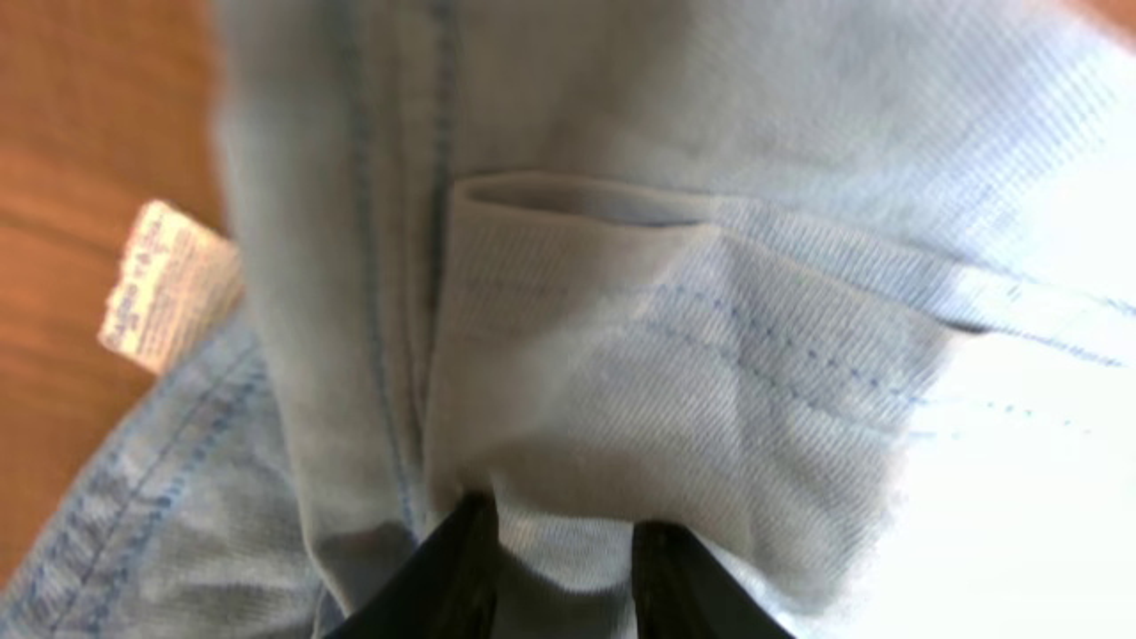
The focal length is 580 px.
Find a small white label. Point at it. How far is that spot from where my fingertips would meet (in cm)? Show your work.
Where the fingertips would meet: at (564, 525), depth ≈ 9.5 cm
Small white label: at (180, 286), depth ≈ 8.7 cm
Ahead = object depth − fingertip depth = 8.7 − 9.5 = -0.8 cm
Right of the fingertips ≈ -5.8 cm
Down from the fingertips ≈ -3.9 cm
Total distance = √(ahead² + right² + down²) = √((-0.8)² + (-5.8)² + (-3.9)²) = 7.0 cm
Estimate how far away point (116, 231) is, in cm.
8.4
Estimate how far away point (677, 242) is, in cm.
8.2
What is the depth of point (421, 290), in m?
0.088
